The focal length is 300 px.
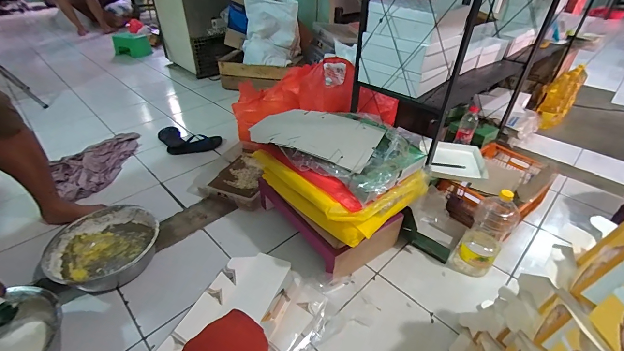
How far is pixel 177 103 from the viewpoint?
2288 mm

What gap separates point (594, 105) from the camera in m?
2.01

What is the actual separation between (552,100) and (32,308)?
7.739 ft

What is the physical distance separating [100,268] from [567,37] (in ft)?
7.35

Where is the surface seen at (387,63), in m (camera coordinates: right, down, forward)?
(0.228, -0.340, 0.925)

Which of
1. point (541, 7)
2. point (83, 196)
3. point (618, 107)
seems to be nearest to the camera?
point (83, 196)

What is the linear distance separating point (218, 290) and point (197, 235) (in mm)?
269

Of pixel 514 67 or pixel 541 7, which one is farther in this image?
pixel 541 7

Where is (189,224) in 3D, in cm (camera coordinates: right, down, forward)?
(-43.9, 17.6, 109.2)

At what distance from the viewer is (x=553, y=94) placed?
1681 mm

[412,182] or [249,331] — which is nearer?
[249,331]

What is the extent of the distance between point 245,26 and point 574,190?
2000 mm

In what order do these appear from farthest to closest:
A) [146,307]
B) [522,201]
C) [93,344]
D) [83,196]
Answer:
[83,196] > [522,201] > [146,307] > [93,344]

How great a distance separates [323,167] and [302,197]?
12.9cm

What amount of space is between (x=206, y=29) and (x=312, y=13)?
2.384 ft

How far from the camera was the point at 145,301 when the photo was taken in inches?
34.47

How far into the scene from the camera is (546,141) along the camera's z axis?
160.6cm

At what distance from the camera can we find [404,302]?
0.88 meters

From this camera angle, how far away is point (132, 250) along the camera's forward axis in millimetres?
1002

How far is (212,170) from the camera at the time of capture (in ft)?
4.28

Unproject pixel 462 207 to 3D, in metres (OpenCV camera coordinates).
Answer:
(0.548, 0.116, 1.111)

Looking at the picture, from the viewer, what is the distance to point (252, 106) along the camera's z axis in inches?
54.94

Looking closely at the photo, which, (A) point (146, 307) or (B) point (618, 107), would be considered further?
(B) point (618, 107)
